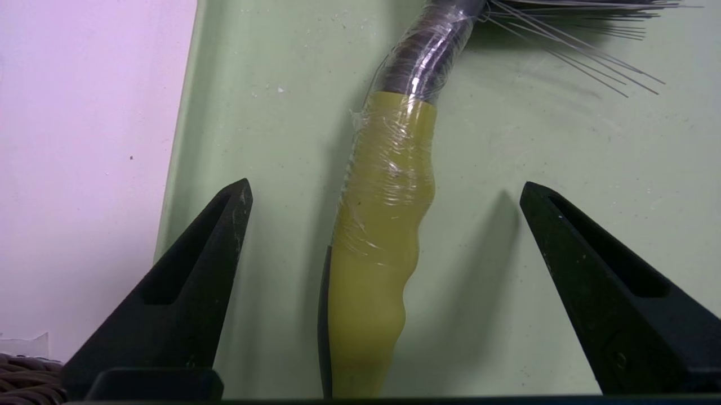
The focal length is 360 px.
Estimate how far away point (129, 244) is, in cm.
14.0
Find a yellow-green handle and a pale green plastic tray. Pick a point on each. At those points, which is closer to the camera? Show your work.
Yellow-green handle: pixel (389, 190), depth ~ 10.5 cm
Pale green plastic tray: pixel (537, 125), depth ~ 13.3 cm
Comparison: 10.5 < 13.3
Closer to the camera: yellow-green handle
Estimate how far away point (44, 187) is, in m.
0.140
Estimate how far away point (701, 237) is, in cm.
13.4
